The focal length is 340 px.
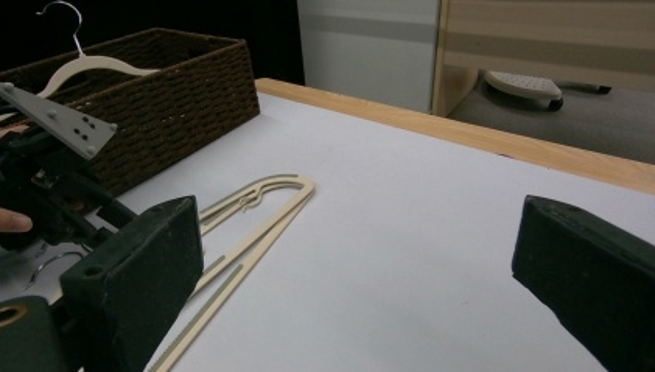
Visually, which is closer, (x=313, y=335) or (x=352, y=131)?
(x=313, y=335)

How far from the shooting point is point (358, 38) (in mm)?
1547

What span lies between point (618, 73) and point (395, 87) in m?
0.80

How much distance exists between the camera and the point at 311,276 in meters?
0.30

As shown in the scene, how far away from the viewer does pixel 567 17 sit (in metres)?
1.11

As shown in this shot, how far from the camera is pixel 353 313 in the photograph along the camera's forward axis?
0.892 feet

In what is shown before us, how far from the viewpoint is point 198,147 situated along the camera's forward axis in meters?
0.49

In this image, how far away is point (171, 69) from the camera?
16.96 inches

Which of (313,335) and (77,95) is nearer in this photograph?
(313,335)

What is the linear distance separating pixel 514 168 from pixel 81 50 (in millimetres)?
672

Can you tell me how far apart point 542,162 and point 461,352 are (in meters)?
0.30

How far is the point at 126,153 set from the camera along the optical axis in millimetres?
416

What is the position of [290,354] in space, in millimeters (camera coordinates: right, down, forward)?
(-28, 125, 250)

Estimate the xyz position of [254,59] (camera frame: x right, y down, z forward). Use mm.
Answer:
(-338, -583, 1560)

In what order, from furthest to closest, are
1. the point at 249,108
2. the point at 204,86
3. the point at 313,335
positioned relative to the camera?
the point at 249,108, the point at 204,86, the point at 313,335

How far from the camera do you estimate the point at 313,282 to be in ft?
0.98

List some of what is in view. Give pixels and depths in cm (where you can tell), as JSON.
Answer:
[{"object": "basket", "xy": [175, 86], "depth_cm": 44.1}, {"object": "hangers", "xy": [255, 207]}]

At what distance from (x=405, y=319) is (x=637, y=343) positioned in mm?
213
